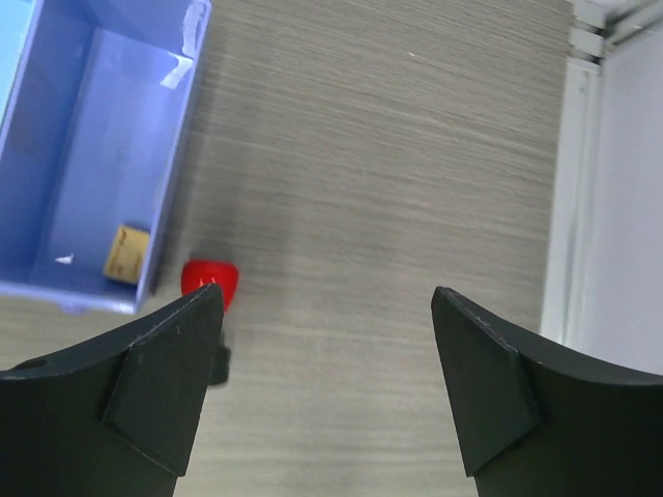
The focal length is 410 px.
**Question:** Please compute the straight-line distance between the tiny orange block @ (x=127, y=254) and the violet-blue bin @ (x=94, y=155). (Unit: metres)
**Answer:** Close to 0.068 m.

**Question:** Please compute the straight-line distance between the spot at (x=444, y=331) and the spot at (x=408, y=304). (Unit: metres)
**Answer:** Close to 0.185 m.

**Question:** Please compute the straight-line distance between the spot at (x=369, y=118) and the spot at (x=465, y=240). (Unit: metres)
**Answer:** Close to 0.125 m.

